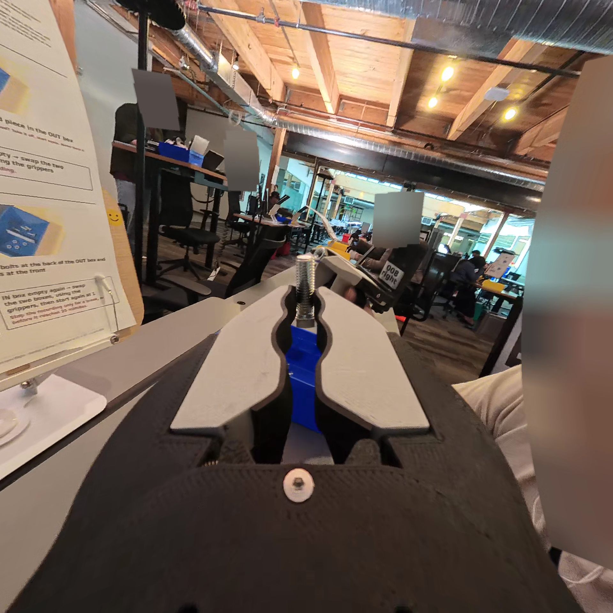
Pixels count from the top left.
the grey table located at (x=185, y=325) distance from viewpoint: 0.72 m
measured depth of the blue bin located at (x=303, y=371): 0.66 m
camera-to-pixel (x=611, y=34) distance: 1.64 m
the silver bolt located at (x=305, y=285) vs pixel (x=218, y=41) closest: the silver bolt located at (x=305, y=285)
